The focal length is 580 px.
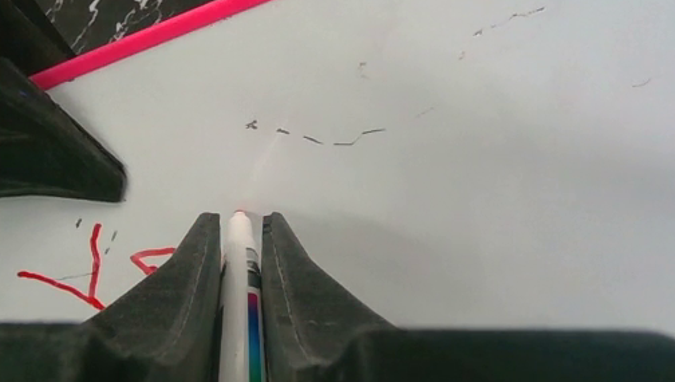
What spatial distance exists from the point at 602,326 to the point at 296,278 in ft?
0.503

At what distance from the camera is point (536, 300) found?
21.5cm

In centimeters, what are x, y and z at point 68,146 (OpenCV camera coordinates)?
(-8.5, -1.4, 17.3)

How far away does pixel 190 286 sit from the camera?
95 millimetres

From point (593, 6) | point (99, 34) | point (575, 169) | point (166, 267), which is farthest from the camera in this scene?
point (99, 34)

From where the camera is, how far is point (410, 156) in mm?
196

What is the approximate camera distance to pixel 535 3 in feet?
0.583

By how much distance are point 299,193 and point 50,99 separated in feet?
0.286

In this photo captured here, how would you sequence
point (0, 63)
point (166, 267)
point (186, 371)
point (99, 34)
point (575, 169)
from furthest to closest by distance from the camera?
point (99, 34) > point (575, 169) > point (0, 63) > point (166, 267) > point (186, 371)

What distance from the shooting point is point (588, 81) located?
188 mm

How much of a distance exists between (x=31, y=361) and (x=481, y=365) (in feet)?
0.084

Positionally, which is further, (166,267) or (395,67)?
(395,67)

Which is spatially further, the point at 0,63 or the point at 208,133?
the point at 208,133

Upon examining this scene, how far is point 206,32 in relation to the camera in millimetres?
177

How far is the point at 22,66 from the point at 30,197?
50 mm

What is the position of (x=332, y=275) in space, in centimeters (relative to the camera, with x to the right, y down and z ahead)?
(-0.2, 3.0, 21.3)

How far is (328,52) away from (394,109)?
0.028 metres

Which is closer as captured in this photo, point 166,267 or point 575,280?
point 166,267

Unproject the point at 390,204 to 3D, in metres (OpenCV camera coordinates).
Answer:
(0.017, 0.004, 0.203)

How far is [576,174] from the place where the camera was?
0.200 metres

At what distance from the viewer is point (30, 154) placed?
17.3 cm

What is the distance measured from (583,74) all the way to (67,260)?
0.618 ft

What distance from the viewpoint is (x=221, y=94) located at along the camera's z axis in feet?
0.609
